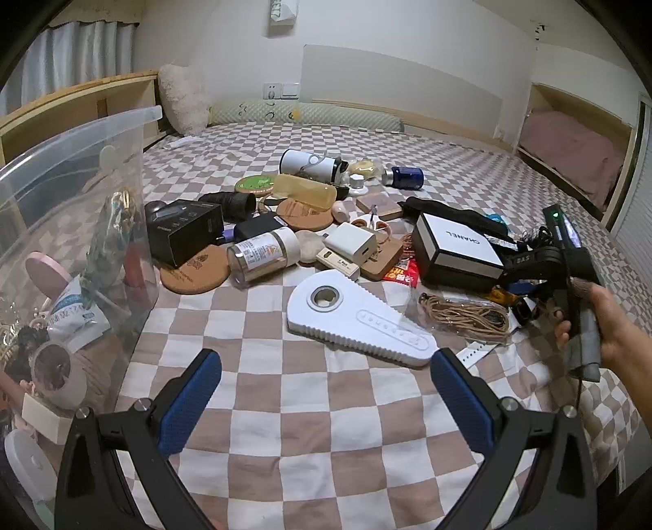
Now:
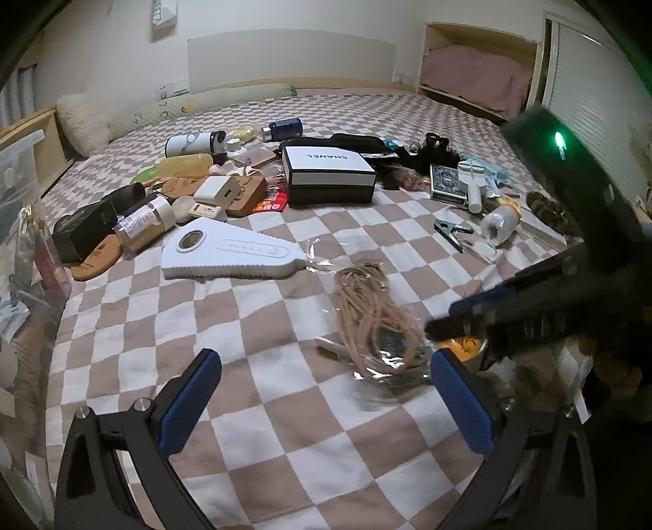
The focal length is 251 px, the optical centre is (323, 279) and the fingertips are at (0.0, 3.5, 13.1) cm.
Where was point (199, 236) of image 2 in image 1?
[335, 296]
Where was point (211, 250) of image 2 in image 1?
[348, 319]
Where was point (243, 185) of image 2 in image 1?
[379, 245]
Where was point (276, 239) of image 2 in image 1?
[416, 326]
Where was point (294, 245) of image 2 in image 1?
[432, 337]
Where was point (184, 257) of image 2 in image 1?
[318, 317]
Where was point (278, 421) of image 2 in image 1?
[397, 503]
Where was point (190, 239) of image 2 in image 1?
[323, 294]
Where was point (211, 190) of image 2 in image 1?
[349, 242]
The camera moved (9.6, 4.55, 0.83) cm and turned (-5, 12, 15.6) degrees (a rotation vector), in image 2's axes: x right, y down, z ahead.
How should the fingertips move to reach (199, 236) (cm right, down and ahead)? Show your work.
Same point in image 1: (335, 296)
Lens distortion: too large to triangulate
Estimated depth ≈ 25.2 cm
Right of the camera ≈ -13.8 cm
Down from the camera ≈ -4.8 cm
Offset = (right, down, depth) - fingertips = (-13.8, -4.8, 25.2) - (0.0, 3.5, 13.1) = (-13.8, -8.3, 12.1) cm
Would the fingertips close on that exact spot? no
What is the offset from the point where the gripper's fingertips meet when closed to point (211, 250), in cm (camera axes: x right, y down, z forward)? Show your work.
Same point in image 1: (348, 319)
Lens distortion: too large to triangulate
Estimated depth ≈ 23.5 cm
Right of the camera ≈ -11.4 cm
Down from the camera ≈ -2.9 cm
Offset = (right, down, depth) - fingertips = (-11.4, -2.9, 23.5) - (0.0, 3.5, 13.1) = (-11.4, -6.4, 10.4) cm
Would the fingertips close on that exact spot? no
